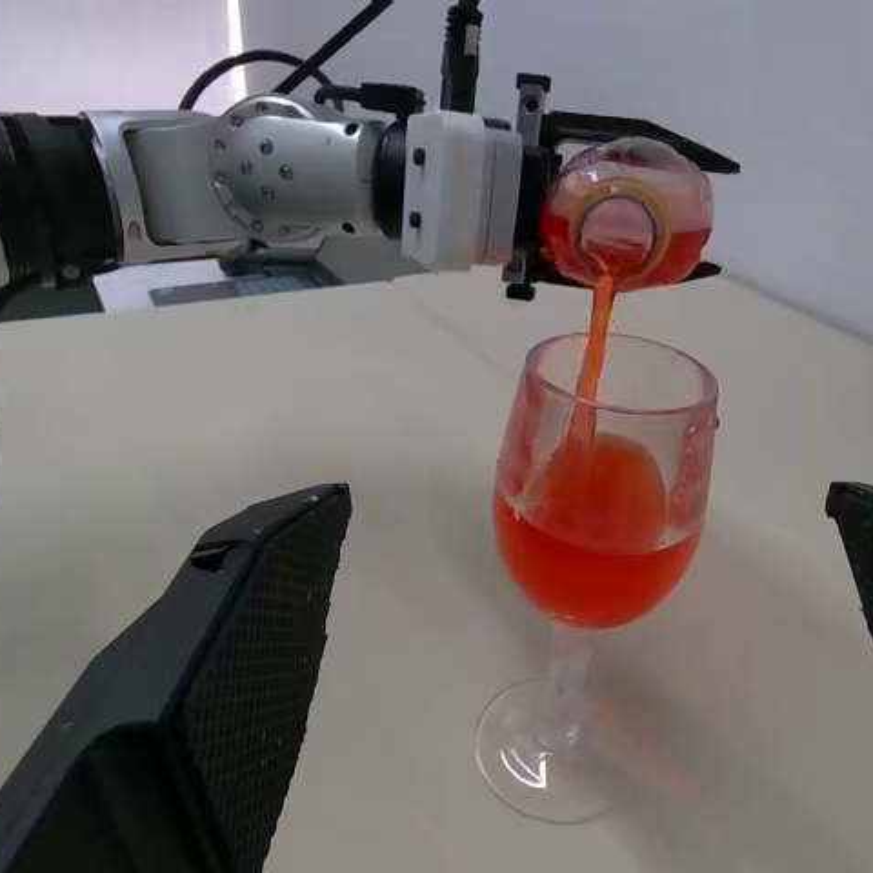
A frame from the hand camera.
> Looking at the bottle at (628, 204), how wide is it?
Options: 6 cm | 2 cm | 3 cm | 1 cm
6 cm
